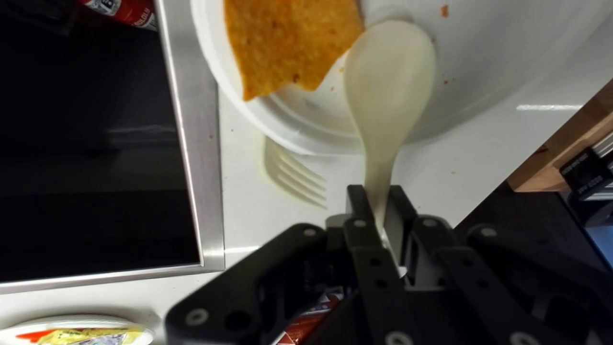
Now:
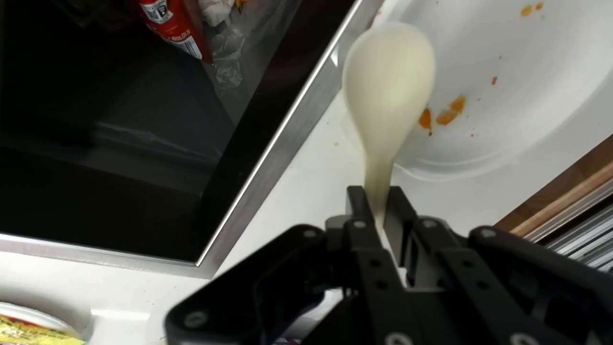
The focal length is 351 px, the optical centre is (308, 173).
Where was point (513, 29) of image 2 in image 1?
out of view
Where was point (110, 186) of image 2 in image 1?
[111, 206]
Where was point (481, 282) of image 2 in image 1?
on the gripper
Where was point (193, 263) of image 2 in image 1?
[198, 264]
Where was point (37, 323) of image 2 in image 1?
[101, 327]
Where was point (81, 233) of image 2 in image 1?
[90, 262]
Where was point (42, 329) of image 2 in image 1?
[106, 330]
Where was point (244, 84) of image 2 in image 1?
hidden
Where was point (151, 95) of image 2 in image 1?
[147, 85]
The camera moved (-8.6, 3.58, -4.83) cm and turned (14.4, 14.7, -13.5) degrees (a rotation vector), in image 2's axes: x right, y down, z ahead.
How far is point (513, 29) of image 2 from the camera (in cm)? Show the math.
In image 1: out of view, so can't triangulate
Estimated depth ~ 17.7 cm
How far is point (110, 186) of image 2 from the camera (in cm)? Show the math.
In image 1: (111, 206)
Lens distortion: small
Without the rotation = (111, 206) rotated by (-14.4, -14.7, 13.5) degrees = (-59, 243)
Parallax in x = -59 - 110 = -169 px
Pixels from centre = -59 - 308 = -367 px
Depth = (focal length * move right - pixels from centre * move ahead) / parallax = (351 * (-8.6) - (-367) * (-4.83)) / (-169) = (-3018.6 - 1772.61) / (-169) = -4791.21 / (-169) = 28.4 cm
